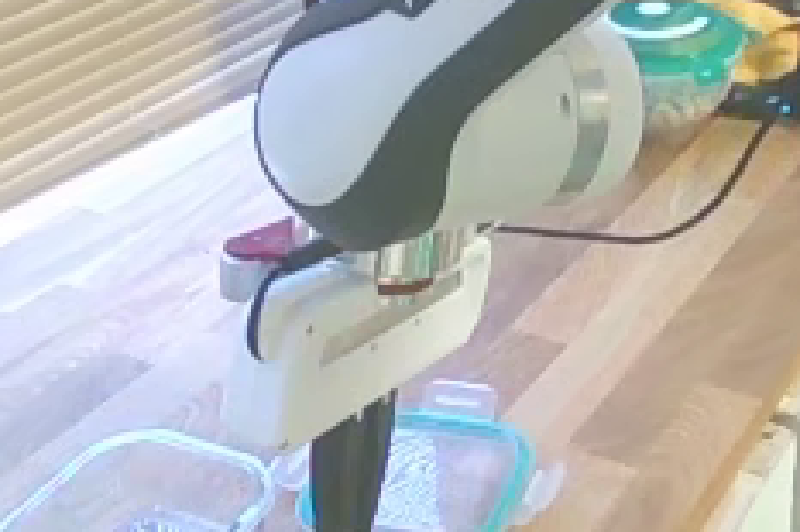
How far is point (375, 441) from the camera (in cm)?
73.4
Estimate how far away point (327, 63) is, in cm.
51.9
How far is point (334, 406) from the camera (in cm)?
66.8
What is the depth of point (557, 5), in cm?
46.3
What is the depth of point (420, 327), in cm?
73.2
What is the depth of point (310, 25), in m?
0.54
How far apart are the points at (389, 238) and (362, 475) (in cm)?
24.3
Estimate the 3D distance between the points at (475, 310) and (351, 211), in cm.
27.7
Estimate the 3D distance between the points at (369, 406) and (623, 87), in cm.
23.7
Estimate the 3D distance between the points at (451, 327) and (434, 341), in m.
0.02
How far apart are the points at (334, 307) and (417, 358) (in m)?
0.10
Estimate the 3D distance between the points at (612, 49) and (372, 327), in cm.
19.7
